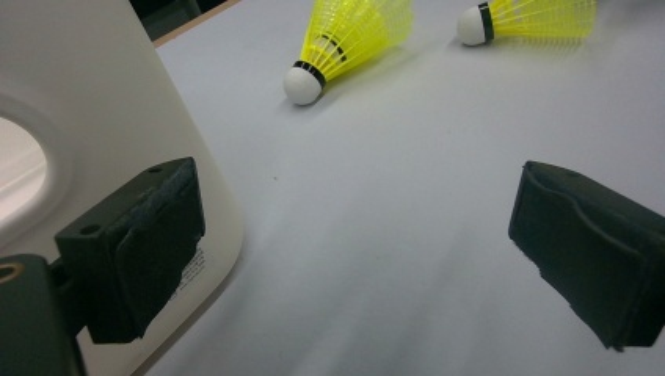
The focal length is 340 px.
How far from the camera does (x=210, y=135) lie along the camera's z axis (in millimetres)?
247

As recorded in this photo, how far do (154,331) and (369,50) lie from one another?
0.226 metres

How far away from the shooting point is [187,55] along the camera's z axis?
0.368m

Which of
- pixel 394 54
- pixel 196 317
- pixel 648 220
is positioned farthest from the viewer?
pixel 394 54

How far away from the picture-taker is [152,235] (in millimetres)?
72

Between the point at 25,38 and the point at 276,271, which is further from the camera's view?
the point at 276,271

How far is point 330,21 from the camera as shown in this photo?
0.242m

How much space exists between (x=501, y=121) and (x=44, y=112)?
0.670ft

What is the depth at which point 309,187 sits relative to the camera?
7.50 inches

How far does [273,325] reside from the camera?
0.455 feet

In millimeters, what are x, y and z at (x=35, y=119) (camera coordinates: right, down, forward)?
(-72, -17, 81)

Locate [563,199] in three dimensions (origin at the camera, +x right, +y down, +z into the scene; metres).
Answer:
(0.049, 0.002, 0.071)

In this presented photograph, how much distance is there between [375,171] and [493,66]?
0.126 m

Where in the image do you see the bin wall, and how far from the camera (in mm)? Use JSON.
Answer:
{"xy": [118, 118], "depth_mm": 99}

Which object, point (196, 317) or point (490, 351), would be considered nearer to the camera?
point (490, 351)

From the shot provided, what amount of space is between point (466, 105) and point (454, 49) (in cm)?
7.8

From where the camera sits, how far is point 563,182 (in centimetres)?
7.5

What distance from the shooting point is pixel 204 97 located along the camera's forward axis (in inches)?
11.41
